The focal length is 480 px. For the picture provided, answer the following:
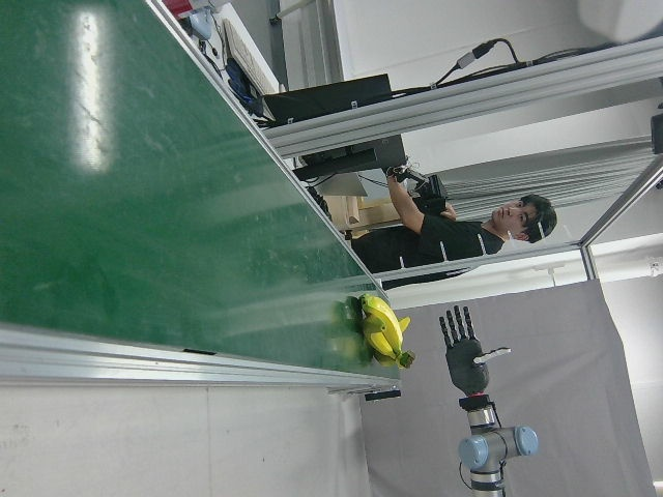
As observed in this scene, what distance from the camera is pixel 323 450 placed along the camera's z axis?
127.9 cm

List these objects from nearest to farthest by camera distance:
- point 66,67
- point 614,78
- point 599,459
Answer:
point 66,67
point 614,78
point 599,459

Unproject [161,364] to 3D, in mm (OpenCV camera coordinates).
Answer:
(-106, 72, 296)

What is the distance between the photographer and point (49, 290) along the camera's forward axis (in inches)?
8.64

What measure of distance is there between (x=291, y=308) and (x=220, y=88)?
261 mm

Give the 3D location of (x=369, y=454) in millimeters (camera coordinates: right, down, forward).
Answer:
(135, 759, 1766)

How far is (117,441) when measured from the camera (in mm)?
535

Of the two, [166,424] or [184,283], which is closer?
[184,283]

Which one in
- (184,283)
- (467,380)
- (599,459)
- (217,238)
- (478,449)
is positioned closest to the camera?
(184,283)

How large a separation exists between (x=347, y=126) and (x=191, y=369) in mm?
542

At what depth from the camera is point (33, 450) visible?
0.43 metres

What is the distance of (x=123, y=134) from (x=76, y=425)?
335 mm

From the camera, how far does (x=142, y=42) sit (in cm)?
34.0

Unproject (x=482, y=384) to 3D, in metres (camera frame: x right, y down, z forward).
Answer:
(0.427, 0.389, 1.367)

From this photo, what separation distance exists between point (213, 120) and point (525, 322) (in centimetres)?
158.2

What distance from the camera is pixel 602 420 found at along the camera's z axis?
159.8 cm

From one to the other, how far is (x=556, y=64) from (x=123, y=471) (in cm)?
78.8

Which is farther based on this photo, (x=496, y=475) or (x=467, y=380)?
(x=467, y=380)

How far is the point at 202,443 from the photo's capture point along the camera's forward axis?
2.316 ft

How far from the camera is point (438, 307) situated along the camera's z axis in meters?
1.83

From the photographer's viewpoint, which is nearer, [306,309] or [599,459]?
[306,309]

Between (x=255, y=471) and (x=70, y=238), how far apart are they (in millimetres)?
744

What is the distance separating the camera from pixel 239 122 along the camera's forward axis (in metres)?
0.51
